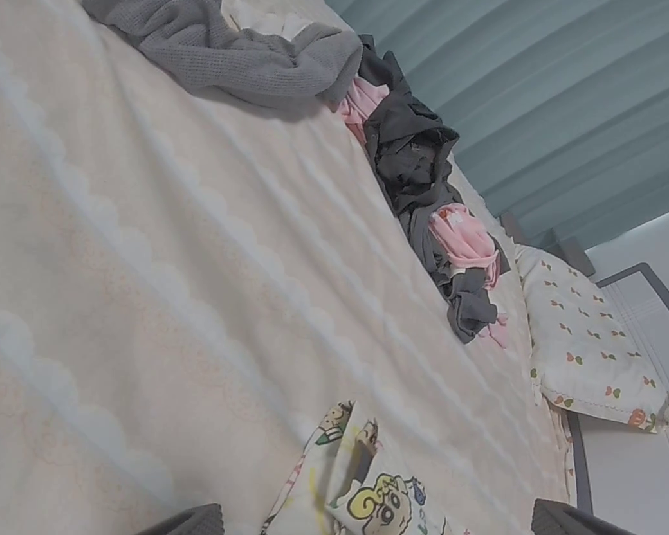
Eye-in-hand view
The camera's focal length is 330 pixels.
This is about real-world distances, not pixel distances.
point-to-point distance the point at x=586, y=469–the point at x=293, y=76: 96.6 centimetres
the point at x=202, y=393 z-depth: 15.9 centimetres
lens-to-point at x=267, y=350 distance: 20.1 centimetres
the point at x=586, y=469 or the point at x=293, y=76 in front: the point at x=293, y=76
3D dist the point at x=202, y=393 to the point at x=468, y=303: 35.2 centimetres
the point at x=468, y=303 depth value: 41.2 centimetres
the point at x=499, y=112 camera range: 124.2 centimetres
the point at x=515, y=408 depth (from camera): 44.4 centimetres
